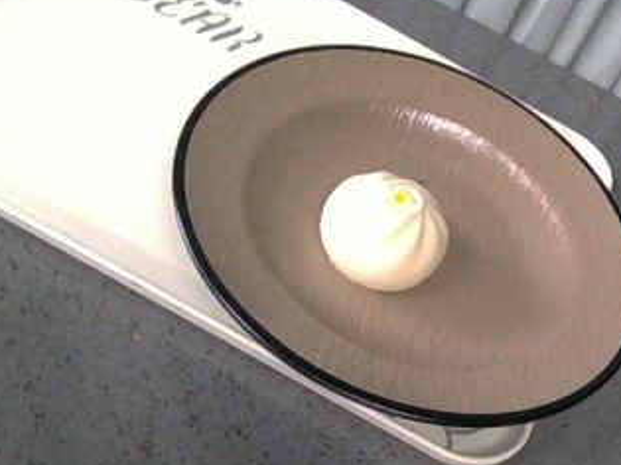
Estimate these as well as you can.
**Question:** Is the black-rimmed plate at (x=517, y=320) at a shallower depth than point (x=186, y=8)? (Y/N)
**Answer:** Y

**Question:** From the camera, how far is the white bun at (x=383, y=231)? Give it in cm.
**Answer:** 33.5

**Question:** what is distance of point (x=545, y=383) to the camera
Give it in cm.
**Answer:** 31.5

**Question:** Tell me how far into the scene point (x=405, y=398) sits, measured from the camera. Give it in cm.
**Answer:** 28.8

